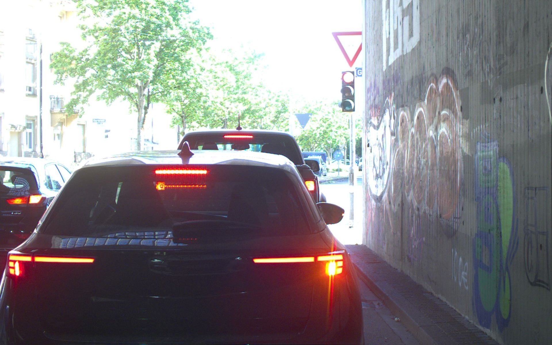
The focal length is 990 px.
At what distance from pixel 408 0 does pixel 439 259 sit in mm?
3504

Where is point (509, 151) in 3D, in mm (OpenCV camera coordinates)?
(1734, -124, 7272)

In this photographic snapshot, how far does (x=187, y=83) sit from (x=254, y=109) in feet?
58.5

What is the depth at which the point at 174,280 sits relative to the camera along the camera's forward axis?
428 cm

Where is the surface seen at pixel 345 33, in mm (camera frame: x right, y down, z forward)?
(1429, -2686, 19648)

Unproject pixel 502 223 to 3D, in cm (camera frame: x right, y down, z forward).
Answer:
(173, 41, 746)

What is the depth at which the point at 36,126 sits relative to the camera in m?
58.6

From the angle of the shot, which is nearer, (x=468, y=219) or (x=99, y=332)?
(x=99, y=332)

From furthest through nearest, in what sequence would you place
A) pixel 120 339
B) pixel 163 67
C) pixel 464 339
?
pixel 163 67, pixel 464 339, pixel 120 339

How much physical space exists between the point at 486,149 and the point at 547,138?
1650mm

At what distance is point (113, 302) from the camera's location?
4350 mm

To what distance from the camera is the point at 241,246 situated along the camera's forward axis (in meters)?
4.44

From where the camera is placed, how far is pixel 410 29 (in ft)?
38.5

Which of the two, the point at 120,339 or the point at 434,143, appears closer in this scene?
the point at 120,339

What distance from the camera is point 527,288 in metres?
6.78

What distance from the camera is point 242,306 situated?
4353 millimetres

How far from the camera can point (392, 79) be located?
13.5m

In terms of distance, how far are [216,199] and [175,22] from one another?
184ft

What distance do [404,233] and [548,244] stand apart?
19.5ft

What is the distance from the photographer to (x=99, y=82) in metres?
55.8

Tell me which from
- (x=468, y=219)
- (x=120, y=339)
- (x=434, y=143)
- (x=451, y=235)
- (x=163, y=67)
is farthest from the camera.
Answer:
(x=163, y=67)

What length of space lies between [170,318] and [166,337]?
12cm

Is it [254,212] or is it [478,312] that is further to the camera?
[478,312]
